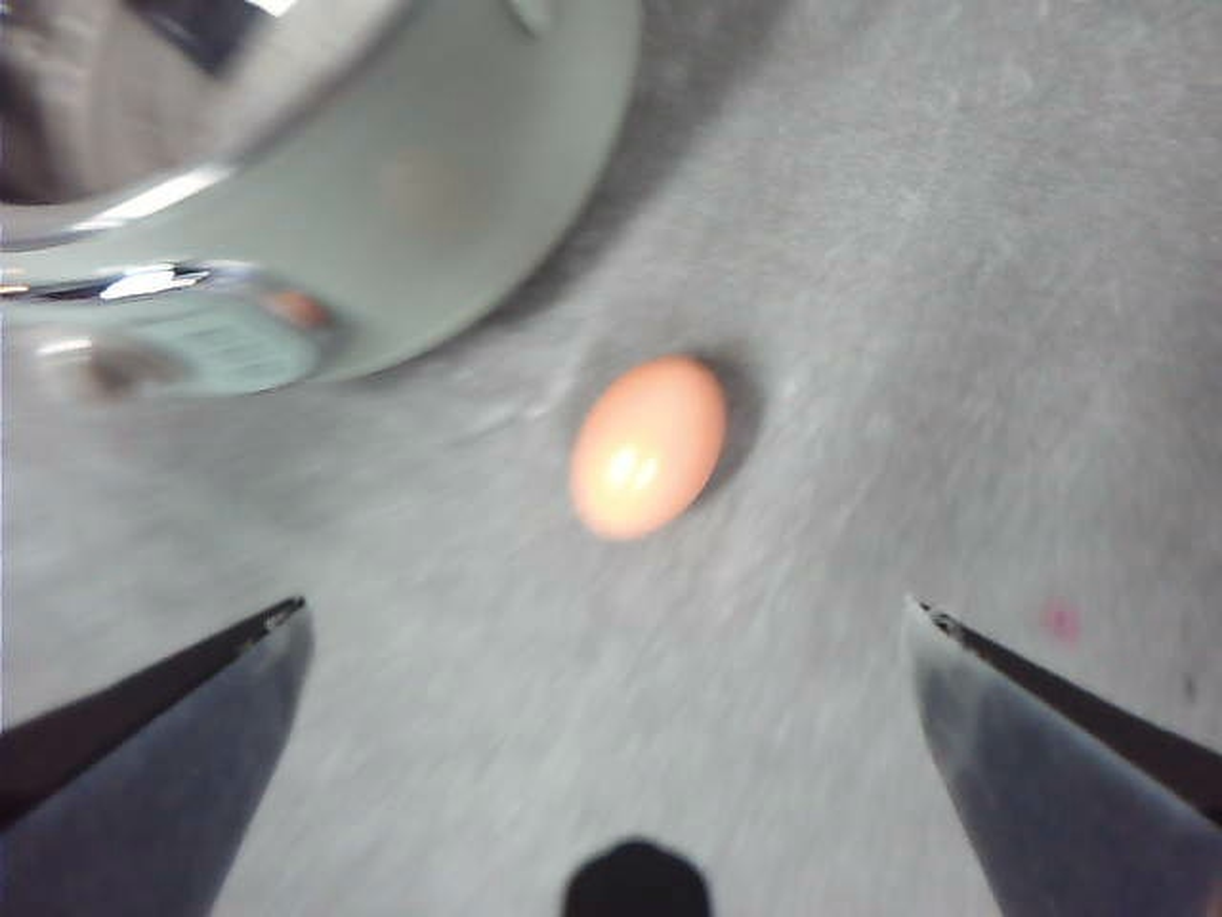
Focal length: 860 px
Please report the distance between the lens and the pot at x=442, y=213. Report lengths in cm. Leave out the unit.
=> 24.1
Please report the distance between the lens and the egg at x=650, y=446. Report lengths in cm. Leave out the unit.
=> 26.0
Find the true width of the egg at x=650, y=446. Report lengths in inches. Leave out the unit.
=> 1.7
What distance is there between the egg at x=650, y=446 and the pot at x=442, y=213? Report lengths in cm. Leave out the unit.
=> 9.0
